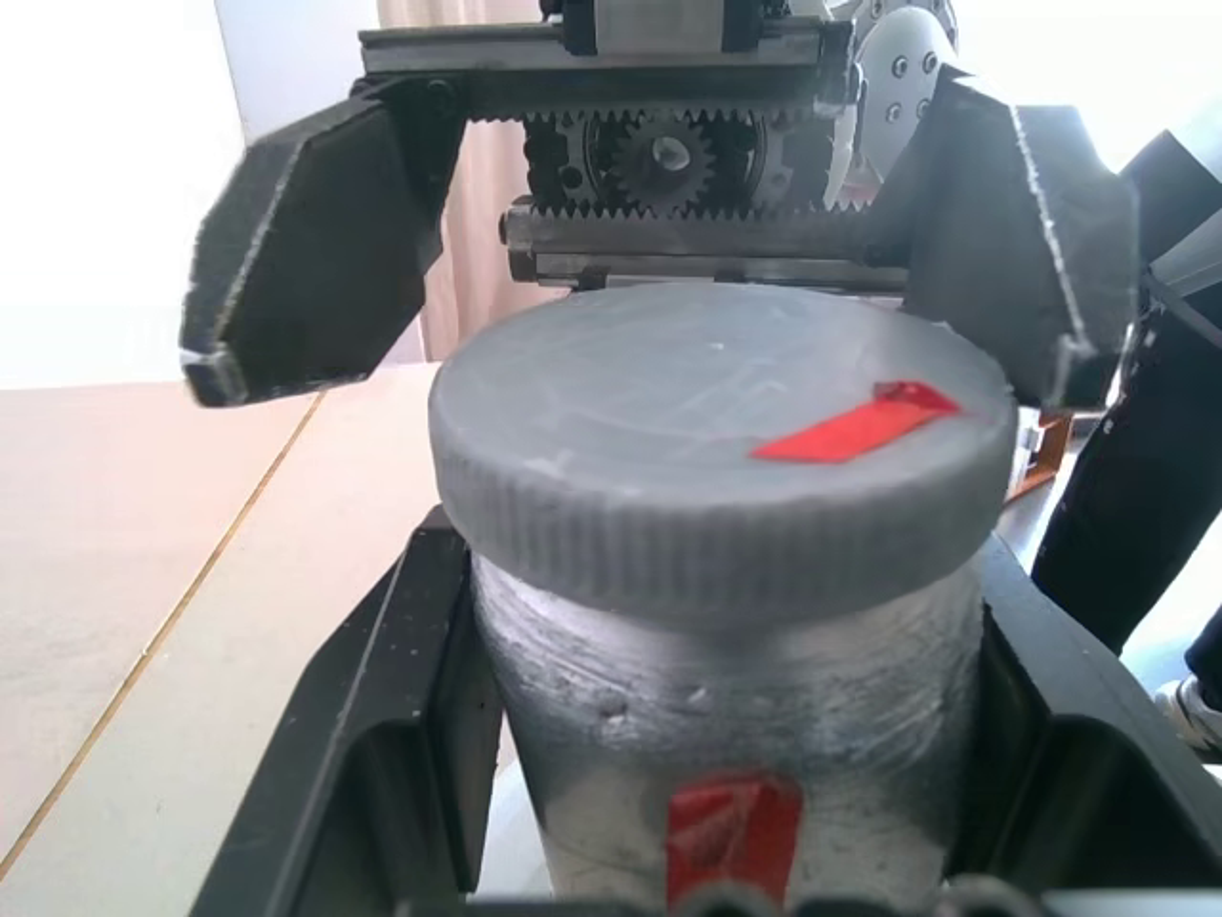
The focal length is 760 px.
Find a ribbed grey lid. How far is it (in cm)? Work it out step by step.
Location: (596, 421)
Opposite edges: (434, 450), (1011, 450)
Size in pixels = 1011 - 434 = 577 px
Physical size ≈ 4.5 cm
Distance = focal length × physical size / size in pixels = 760 × 4.5 / 577 = 5.9 cm
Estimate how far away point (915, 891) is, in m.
0.070
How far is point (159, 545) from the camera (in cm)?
42.4
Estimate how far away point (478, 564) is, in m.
0.066
